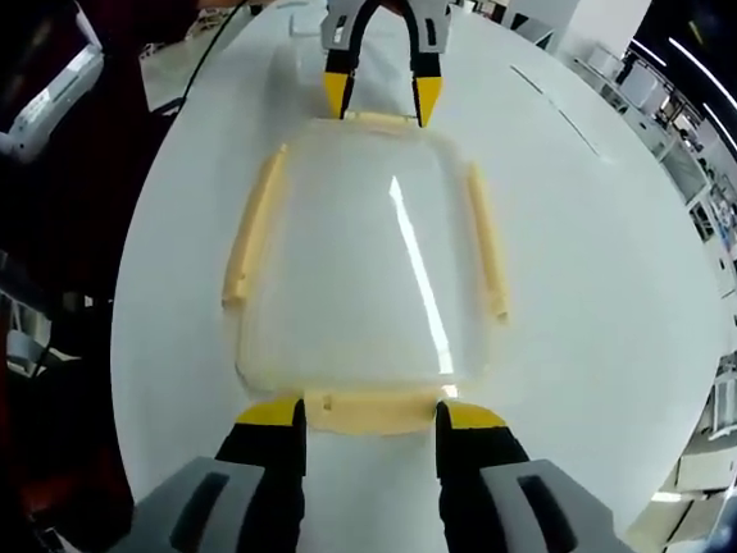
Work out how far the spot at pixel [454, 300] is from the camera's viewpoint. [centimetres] Somewhere near 15.2 centimetres.
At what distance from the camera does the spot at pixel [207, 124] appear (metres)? The camera is 0.208 metres from the spot at pixel [207, 124].
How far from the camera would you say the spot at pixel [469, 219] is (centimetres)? That's 17.9 centimetres.
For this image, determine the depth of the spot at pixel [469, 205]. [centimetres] 18.4 centimetres.
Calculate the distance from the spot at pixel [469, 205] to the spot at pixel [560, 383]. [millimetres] Just about 142 millimetres.
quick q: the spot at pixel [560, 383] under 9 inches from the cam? Yep.
